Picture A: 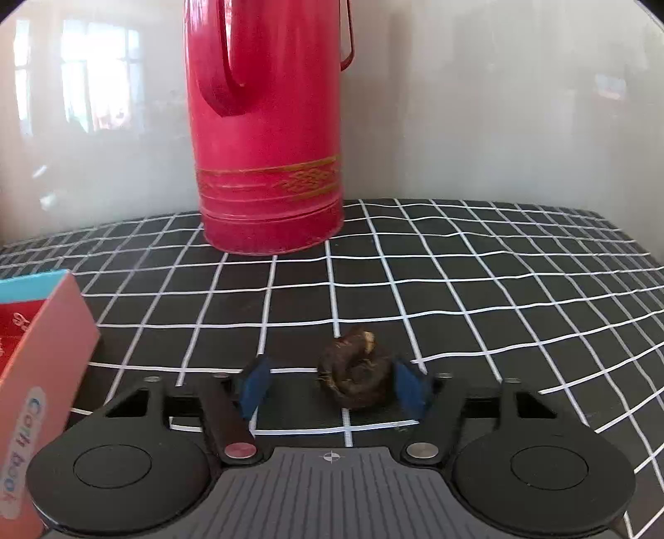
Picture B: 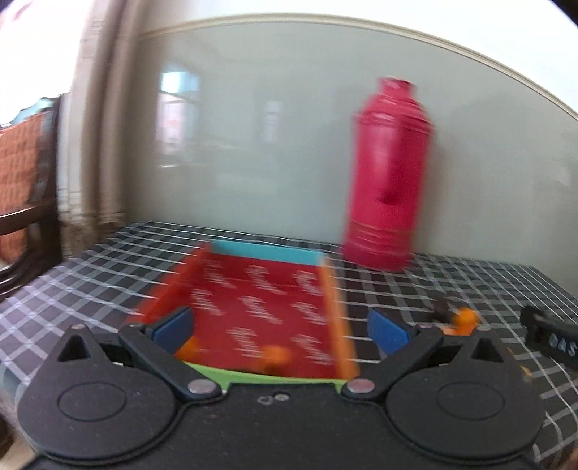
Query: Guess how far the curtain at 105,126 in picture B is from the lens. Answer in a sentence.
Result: Its depth is about 0.497m.
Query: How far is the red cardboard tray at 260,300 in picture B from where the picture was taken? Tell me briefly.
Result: Maybe 0.334m.
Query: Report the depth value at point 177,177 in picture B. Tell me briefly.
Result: Approximately 0.612m.
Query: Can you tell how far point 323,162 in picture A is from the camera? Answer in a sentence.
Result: The camera is 0.245m from point 323,162 in picture A.
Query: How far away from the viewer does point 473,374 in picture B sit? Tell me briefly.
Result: Approximately 0.055m.
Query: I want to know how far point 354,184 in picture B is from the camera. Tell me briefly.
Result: Roughly 0.469m from the viewpoint.
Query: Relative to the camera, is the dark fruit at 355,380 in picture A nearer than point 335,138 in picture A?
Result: Yes.
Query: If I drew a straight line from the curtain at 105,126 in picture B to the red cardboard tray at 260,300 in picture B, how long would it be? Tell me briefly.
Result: Roughly 0.558m in a straight line.
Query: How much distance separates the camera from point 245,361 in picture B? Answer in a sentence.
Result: Point 245,361 in picture B sits about 0.229m away.
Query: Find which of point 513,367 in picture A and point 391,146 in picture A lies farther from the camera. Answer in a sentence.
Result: Point 391,146 in picture A is farther.
